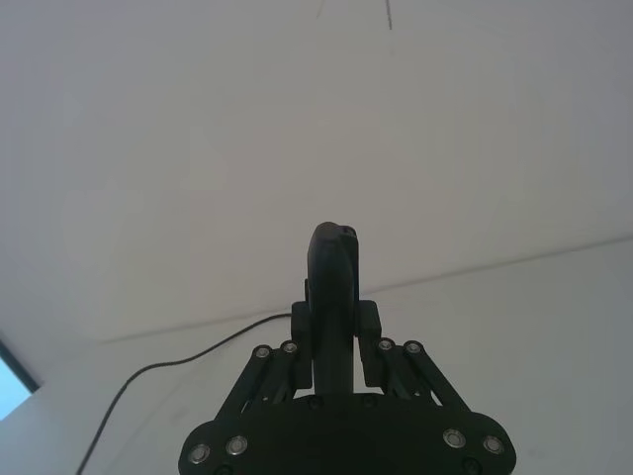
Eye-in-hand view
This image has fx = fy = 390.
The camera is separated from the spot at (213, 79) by 51.6 centimetres.
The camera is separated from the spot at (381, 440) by 10.1 centimetres.
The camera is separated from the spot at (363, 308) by 16.4 centimetres.
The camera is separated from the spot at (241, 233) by 62.5 centimetres.
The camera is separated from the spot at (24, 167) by 66.1 centimetres.
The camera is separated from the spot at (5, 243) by 75.6 centimetres.
